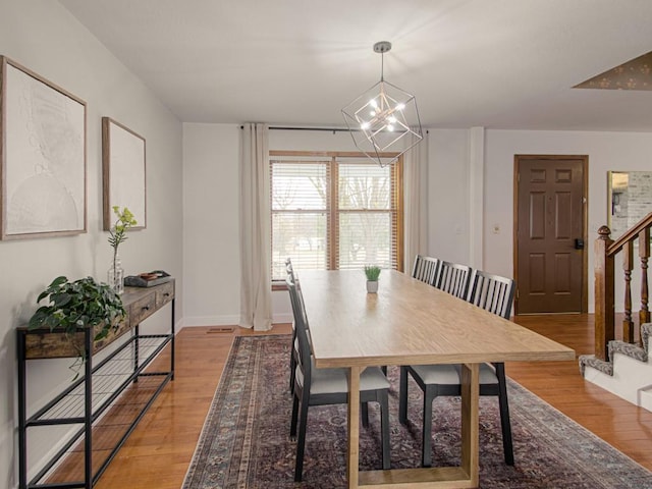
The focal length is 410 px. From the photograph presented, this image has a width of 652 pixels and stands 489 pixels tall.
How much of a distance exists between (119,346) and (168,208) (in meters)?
1.71

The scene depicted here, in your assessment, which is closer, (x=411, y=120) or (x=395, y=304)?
(x=395, y=304)

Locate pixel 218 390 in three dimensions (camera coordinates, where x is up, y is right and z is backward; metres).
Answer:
(-1.05, -0.77, -2.94)

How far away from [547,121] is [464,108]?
1.28 m

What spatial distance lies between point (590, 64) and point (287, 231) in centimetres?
336

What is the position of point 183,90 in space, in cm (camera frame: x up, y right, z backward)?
(137, -126, -362)

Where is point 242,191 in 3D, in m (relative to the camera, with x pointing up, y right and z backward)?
(0.63, -0.98, -4.83)

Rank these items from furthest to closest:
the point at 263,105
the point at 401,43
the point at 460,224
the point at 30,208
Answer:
the point at 460,224
the point at 263,105
the point at 401,43
the point at 30,208

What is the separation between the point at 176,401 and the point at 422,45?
9.54ft

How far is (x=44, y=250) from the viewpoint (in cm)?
199

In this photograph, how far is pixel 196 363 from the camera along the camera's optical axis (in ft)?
11.6

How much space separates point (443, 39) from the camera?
2.64 metres

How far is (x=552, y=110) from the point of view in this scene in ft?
14.1

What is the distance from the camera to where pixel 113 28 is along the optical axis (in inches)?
97.4

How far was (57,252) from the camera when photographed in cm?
211

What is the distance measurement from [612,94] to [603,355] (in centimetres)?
242

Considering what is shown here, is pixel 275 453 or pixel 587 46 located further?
pixel 587 46

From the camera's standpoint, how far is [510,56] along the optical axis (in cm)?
292

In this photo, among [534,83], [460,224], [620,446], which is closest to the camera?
[620,446]

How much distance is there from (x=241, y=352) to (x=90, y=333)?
2197 millimetres

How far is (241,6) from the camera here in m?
2.24

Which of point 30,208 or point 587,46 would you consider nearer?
point 30,208

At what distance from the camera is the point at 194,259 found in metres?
4.86
